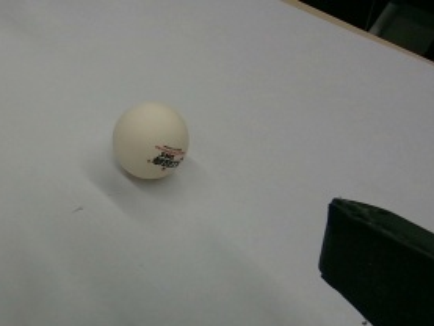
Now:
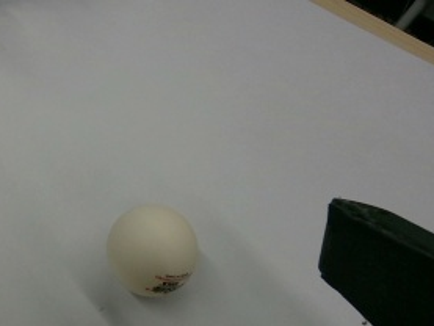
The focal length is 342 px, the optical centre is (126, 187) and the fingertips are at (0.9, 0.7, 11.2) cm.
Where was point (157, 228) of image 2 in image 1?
[154, 115]
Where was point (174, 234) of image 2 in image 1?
[169, 119]
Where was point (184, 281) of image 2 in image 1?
[178, 157]
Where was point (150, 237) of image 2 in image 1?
[150, 119]
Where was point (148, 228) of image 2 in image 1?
[146, 116]
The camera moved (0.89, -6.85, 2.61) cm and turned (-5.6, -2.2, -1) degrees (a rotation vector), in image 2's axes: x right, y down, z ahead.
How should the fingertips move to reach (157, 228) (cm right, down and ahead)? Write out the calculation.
Match in image 1: (154, 115)
Lens distortion: small
With the camera's turn undone = (154, 115) rotated by (5.6, 2.2, 1) degrees = (170, 80)
Shift in y = 80 - 228 = -148 px
Pixels from centre = 80 - 187 = -107 px
Depth = (focal length * move down - pixels from centre * move ahead) / shift = (342 * (-6.85) - (-107) * 2.61) / (-148) = (-2342.7 - (-279.27)) / (-148) = -2063.43 / (-148) = 13.9 cm
Right of the camera = (x - centre x) * depth / focal length = (157 - 126) * 13.9 / 342 = 1.3 cm
Down from the camera = (y - centre y) * depth / focal length = (228 - 187) * 13.9 / 342 = 1.7 cm
Offset = (right, down, depth) - fingertips = (1.3, 1.7, 13.9) - (0.9, 0.7, 11.2) = (0.4, 1.0, 2.7) cm
Between the fingers? no
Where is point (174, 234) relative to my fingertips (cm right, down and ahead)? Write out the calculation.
Match in image 1: (169, 119)
Lens distortion: small
With the camera's turn undone = (169, 119) rotated by (5.6, 2.2, 1) degrees = (185, 84)
Shift in y = 84 - 234 = -150 px
Pixels from centre = 84 - 187 = -103 px
Depth = (focal length * move down - pixels from centre * move ahead) / shift = (342 * (-6.85) - (-103) * 2.61) / (-150) = (-2342.7 - (-268.83)) / (-150) = -2073.87 / (-150) = 13.8 cm
Right of the camera = (x - centre x) * depth / focal length = (174 - 126) * 13.8 / 342 = 1.9 cm
Down from the camera = (y - centre y) * depth / focal length = (234 - 187) * 13.8 / 342 = 1.9 cm
Offset = (right, down, depth) - fingertips = (1.9, 1.9, 13.8) - (0.9, 0.7, 11.2) = (1.0, 1.2, 2.6) cm
Between the fingers? no
